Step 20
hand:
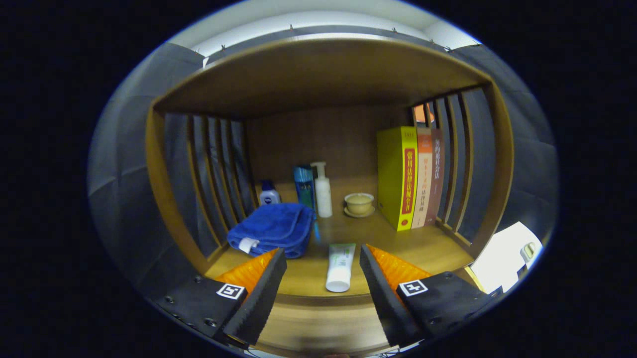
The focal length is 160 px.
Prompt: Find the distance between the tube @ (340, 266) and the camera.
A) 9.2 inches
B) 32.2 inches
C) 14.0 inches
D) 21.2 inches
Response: A

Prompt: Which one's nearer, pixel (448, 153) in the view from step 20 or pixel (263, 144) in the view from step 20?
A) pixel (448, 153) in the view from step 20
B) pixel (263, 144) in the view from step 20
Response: A

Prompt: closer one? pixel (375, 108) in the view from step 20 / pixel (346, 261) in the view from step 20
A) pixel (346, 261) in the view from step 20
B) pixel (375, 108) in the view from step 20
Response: A

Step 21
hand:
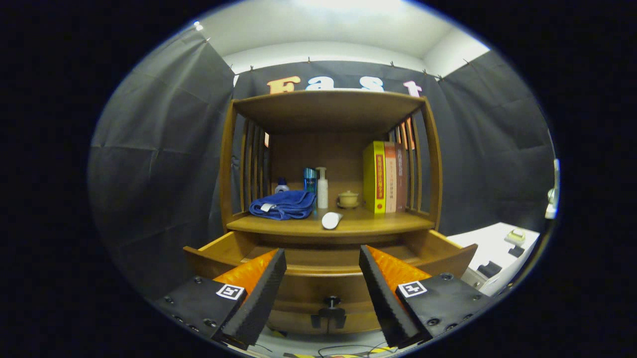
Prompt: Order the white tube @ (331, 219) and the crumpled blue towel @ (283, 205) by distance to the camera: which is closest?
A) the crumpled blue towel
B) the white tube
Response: B

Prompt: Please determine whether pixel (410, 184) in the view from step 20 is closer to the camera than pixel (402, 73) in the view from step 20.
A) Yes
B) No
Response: B

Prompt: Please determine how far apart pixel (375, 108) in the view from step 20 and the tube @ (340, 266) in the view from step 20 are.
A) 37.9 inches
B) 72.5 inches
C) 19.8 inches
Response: C

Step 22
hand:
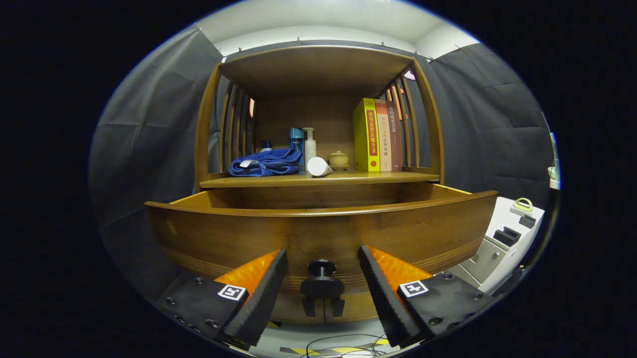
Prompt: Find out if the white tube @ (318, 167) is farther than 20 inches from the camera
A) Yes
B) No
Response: B

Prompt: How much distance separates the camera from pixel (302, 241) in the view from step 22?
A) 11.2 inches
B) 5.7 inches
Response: B

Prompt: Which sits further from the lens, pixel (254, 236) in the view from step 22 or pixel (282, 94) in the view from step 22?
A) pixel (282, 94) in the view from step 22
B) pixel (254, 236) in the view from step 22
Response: A

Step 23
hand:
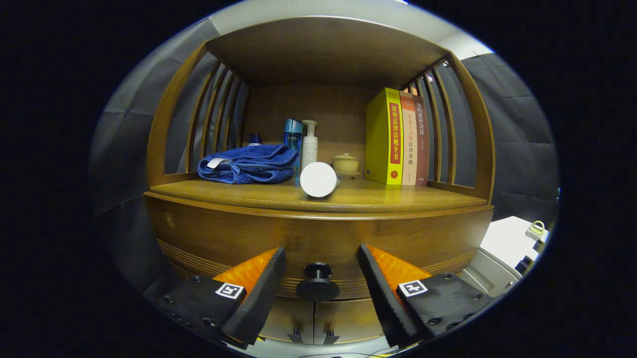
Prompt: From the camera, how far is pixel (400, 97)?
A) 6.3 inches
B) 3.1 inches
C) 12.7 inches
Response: C

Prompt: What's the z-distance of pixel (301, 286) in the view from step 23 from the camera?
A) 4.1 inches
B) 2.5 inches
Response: A

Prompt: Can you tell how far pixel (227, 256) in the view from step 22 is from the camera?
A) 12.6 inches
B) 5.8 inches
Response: B

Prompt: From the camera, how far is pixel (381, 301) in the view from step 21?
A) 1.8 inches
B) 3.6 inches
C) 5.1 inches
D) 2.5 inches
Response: D

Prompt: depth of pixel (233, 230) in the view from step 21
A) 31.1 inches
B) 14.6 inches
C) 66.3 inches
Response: B

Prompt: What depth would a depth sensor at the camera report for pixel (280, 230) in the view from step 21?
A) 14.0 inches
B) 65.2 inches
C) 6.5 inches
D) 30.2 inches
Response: A

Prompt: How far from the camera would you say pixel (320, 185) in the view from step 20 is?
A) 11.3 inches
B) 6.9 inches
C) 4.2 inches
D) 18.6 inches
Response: D

